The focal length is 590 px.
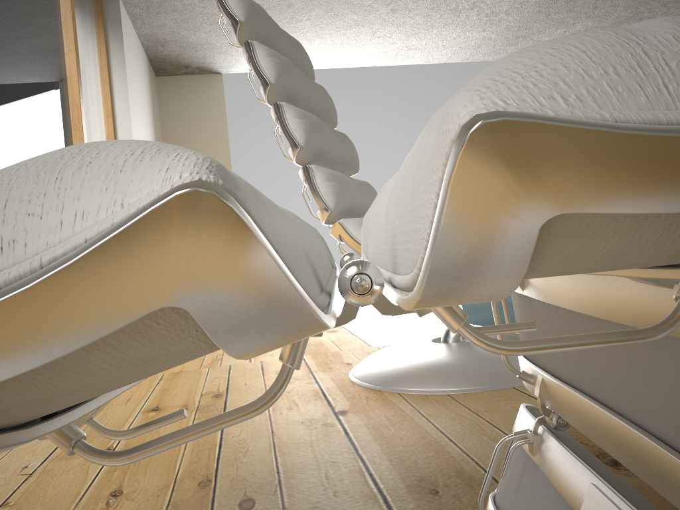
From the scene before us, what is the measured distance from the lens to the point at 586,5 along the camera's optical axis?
229 inches

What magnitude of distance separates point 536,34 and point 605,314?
690cm

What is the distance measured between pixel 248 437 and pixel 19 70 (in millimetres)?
2264

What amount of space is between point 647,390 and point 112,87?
15.8 feet

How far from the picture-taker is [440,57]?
7020 millimetres

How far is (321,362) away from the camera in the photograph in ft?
5.60

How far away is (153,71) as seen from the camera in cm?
641

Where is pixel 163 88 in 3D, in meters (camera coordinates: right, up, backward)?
(-2.01, 1.69, -6.68)

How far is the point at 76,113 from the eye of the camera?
3518 mm

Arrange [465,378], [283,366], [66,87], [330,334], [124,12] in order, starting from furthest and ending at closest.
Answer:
[124,12] → [66,87] → [330,334] → [465,378] → [283,366]

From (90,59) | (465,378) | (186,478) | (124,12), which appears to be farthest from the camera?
(124,12)

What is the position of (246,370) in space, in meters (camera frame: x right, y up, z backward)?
(-0.27, -0.39, -1.70)

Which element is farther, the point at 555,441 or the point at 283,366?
the point at 555,441

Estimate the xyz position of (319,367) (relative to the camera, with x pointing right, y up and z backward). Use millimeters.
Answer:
(-57, -363, -1642)

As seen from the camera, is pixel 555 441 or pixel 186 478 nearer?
pixel 555 441

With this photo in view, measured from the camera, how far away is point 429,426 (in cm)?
104

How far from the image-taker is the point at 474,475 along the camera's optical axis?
2.65ft

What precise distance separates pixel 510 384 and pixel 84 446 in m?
1.14

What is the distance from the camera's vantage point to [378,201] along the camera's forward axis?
0.45m

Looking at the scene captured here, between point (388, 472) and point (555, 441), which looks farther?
point (388, 472)

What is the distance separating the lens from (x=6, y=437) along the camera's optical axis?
0.18m

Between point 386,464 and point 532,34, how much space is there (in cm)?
653

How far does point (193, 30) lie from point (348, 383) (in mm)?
4810
